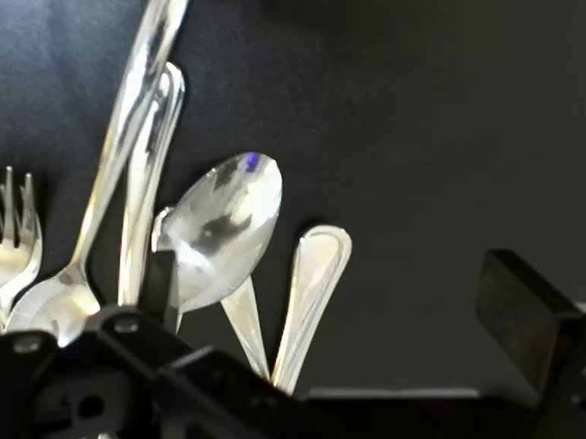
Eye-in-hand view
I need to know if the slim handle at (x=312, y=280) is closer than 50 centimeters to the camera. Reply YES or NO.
YES
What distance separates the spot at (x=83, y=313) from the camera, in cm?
22.2 centimeters
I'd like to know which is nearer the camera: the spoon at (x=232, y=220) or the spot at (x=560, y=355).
the spot at (x=560, y=355)
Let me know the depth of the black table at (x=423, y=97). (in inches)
8.8 inches
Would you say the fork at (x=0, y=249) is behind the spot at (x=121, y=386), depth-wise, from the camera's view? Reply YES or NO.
YES
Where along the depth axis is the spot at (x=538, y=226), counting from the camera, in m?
0.254 meters
